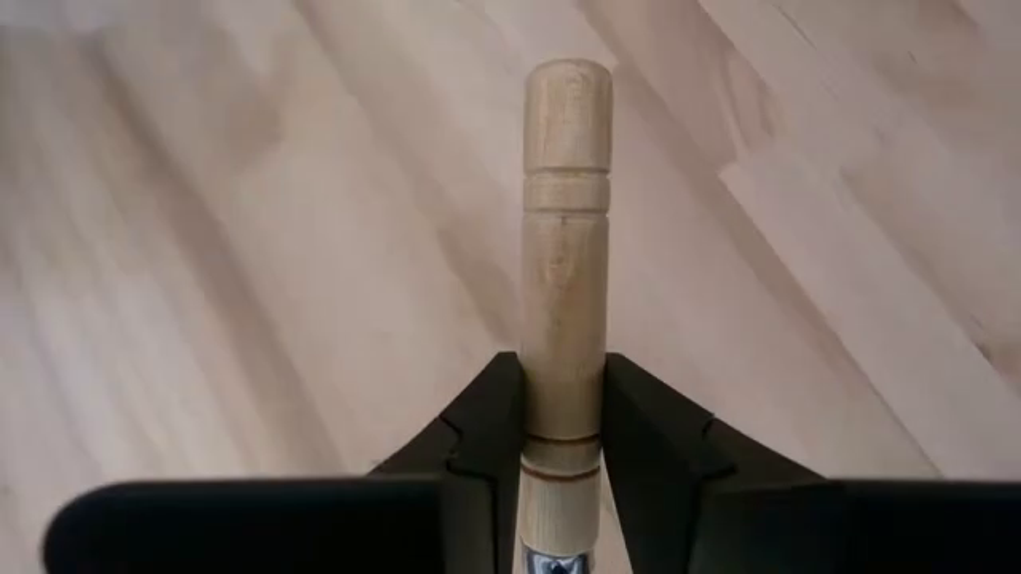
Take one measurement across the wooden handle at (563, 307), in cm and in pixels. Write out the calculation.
True size ~ 1.5 cm
Edges: (523, 306), (604, 308)
Size in pixels = sqrt((604 - 523)**2 + (308 - 306)**2) = 81 px
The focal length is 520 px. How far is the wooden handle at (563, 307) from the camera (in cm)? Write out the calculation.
Depth = focal length * true size / size in pixels = 520 * 1.5 / 81 = 9.6 cm
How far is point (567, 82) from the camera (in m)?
0.090
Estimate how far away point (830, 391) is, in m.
0.243
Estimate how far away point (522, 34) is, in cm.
29.1
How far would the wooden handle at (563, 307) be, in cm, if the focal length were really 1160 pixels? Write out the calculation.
Depth = focal length * true size / size in pixels = 1160 * 1.5 / 81 = 21.5 cm
